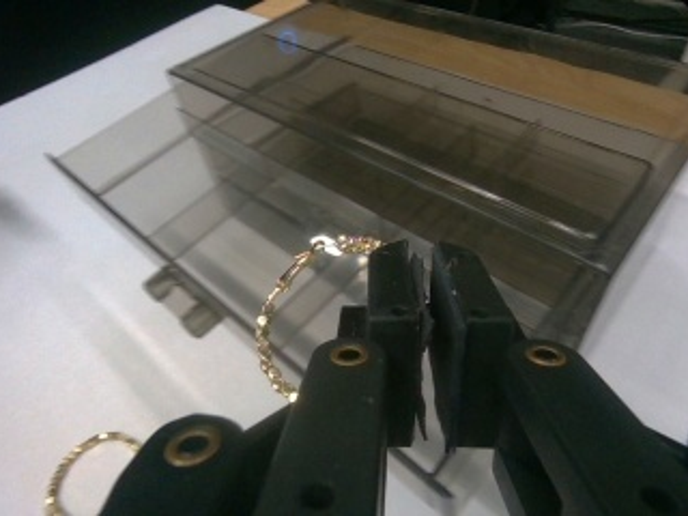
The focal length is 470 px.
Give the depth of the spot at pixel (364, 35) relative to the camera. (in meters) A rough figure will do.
0.30

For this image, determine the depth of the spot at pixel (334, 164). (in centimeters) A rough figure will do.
20

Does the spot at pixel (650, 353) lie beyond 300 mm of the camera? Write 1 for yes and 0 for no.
0

